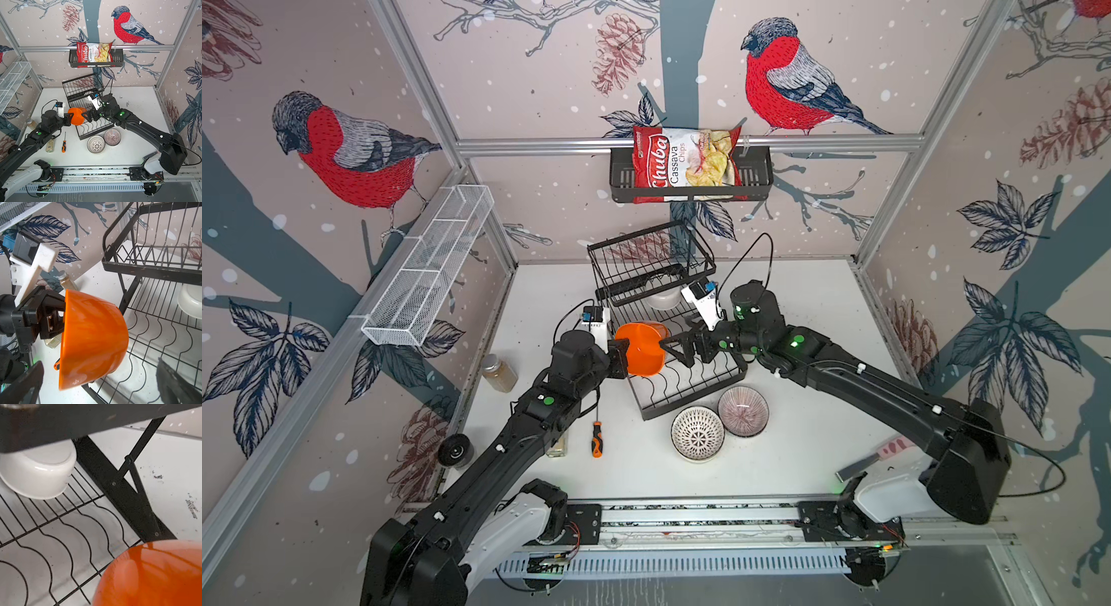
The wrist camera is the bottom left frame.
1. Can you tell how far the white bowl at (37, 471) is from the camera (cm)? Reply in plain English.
The estimated depth of the white bowl at (37, 471) from the camera is 32cm.
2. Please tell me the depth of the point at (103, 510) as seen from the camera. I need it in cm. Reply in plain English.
Looking through the camera, the point at (103, 510) is about 40cm away.
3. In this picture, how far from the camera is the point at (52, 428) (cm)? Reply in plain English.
From the lens, the point at (52, 428) is about 9cm away.
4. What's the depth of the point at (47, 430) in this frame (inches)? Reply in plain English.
The camera sees the point at (47, 430) at a depth of 4in.
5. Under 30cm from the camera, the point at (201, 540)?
No.
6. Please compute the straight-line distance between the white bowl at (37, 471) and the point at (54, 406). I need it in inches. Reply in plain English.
The straight-line distance between the white bowl at (37, 471) and the point at (54, 406) is 9in.
